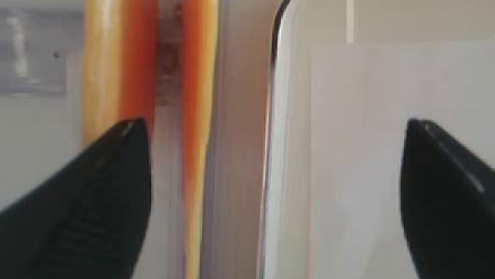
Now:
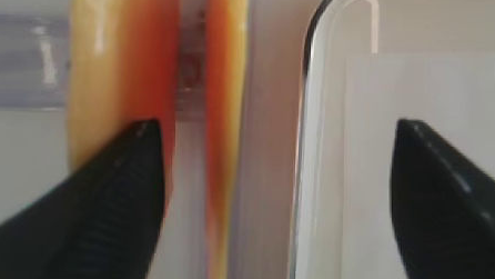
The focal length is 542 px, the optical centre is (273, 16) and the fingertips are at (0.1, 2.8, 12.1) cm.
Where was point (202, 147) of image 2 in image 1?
[179, 129]
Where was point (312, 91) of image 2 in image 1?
[280, 75]
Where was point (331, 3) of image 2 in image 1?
out of view
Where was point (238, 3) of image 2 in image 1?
out of view
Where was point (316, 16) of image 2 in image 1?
[283, 6]
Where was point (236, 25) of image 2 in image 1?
[212, 13]
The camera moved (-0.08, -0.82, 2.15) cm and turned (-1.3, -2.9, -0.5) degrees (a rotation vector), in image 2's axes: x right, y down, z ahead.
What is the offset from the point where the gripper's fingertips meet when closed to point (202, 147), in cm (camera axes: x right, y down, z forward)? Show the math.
Same point in image 1: (179, 129)
Lens distortion: small
Corrected for the turn = (179, 129) rotated by (1.3, 2.9, 0.5) degrees = (206, 115)
Parallax in y = 115 - 147 = -32 px
Pixels from centre = 115 - 16 = 99 px
Depth = (focal length * move down - pixels from centre * move ahead) / parallax = (542 * (-0.82) - 99 * 2.15) / (-32) = (-444.44 - 212.85) / (-32) = -657.29 / (-32) = 20.5 cm
Right of the camera = (x - centre x) * depth / focal length = (202 - 273) * 20.5 / 542 = -2.7 cm
Down from the camera = (y - centre y) * depth / focal length = (147 - 16) * 20.5 / 542 = 5.0 cm
From the fingertips = (right, down, depth) - fingertips = (-2.7, 5.0, 20.5) - (0.1, 2.8, 12.1) = (-2.8, 2.2, 8.4) cm
If I closed now, would that point be between the fingertips? no
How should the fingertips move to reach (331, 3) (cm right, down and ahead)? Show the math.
Same point in image 1: out of view, so can't triangulate
Depth by eye ≈ 19.0 cm
Right of the camera = (x - centre x) * depth / focal length = (331 - 273) * 19.0 / 542 = 2.0 cm
Down from the camera = (y - centre y) * depth / focal length = (3 - 16) * 19.0 / 542 = -0.5 cm
From the fingertips = (right, down, depth) - fingertips = (2.0, -0.5, 19.0) - (0.1, 2.8, 12.1) = (1.9, -3.3, 6.9) cm
If I closed now, would that point be between the fingertips? no
